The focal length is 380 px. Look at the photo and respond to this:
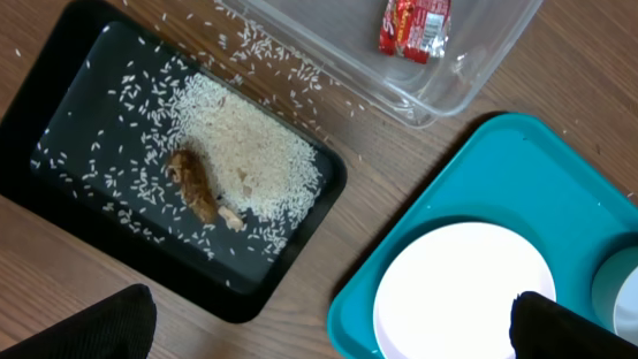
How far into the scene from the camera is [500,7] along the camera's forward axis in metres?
0.338

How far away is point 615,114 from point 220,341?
0.466 meters

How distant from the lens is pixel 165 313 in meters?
0.386

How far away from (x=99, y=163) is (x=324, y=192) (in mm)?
213

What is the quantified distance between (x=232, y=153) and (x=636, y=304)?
1.496 ft

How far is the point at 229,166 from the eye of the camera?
0.359 metres

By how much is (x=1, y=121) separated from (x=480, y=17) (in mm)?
440

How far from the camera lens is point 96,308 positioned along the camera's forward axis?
0.258 ft

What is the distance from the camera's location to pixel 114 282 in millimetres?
380

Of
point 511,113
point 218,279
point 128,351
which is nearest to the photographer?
point 128,351

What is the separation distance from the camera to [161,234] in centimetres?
37.2

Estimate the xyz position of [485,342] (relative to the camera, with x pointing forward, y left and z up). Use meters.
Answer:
(0.395, -0.179, -0.176)

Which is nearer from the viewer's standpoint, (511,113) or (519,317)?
(519,317)

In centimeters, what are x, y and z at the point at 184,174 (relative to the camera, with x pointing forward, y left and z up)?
(34.6, 12.2, 0.5)

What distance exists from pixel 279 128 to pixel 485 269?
10.04 inches

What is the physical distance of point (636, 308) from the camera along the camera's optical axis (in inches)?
15.30

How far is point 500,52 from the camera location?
0.343m

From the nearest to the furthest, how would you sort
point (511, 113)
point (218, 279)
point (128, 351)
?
point (128, 351), point (511, 113), point (218, 279)

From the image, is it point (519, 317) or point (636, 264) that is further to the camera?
point (636, 264)

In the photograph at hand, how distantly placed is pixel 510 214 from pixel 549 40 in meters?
0.175

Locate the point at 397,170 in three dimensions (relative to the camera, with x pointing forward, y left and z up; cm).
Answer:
(36.7, -7.8, 0.9)

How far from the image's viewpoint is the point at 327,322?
37.9 centimetres
